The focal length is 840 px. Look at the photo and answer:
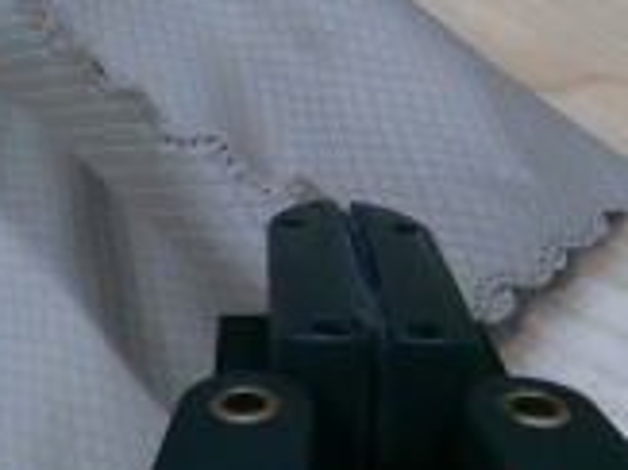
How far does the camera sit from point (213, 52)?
161mm

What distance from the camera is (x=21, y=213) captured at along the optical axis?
0.152 m

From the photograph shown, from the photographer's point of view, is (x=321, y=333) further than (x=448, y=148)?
No

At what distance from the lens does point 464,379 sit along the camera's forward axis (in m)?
0.075

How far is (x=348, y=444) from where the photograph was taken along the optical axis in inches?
3.02

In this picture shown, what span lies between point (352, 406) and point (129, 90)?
80 mm

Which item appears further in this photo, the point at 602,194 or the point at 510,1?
the point at 510,1

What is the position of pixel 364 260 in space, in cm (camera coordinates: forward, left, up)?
(9.0, -0.5, -0.3)

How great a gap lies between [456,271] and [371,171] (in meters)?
0.023

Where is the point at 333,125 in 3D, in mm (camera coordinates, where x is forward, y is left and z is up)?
(146, -3, 19)

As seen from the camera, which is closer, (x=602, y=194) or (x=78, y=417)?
(x=78, y=417)

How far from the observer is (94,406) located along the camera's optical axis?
0.130 m

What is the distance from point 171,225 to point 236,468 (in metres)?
0.072

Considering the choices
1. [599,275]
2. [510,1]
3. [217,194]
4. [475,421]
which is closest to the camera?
[475,421]

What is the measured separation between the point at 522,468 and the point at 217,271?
0.231 ft

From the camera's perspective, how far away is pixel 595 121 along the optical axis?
0.560 ft

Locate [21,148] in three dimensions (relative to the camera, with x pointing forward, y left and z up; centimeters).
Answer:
(15.8, 5.6, 1.7)

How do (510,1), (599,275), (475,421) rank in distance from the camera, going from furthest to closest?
(510,1) > (599,275) > (475,421)

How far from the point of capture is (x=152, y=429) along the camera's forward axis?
0.413 ft

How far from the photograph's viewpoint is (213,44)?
0.162m

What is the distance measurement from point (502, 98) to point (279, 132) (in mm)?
39

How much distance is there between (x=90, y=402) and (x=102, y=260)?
0.086 ft

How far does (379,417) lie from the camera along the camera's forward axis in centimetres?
7.6
